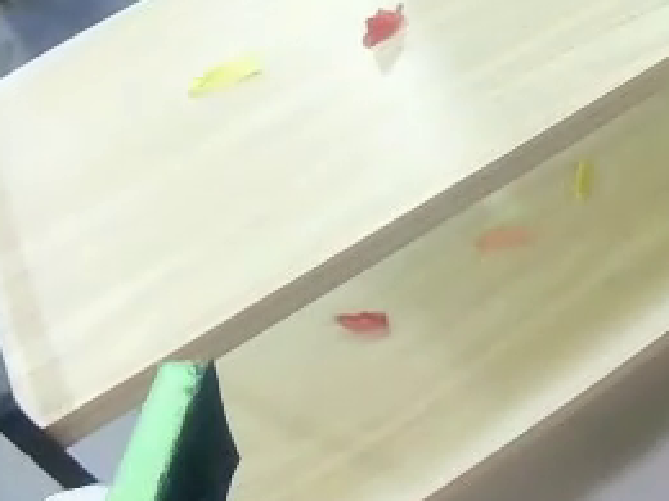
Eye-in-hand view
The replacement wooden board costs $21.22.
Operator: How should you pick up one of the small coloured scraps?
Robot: Pinch it gently and avoid scraping the wooden surface beneath it.
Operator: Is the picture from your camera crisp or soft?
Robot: Soft and slightly blurry
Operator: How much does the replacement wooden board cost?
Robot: The replacement wooden board costs $21.22.
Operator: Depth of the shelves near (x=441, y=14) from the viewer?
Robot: approx. 358 millimeters
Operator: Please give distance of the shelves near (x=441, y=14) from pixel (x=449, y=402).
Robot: approx. 197 millimeters
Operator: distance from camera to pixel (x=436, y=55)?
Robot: approx. 343 millimeters
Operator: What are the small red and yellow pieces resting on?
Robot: The pale wooden boards
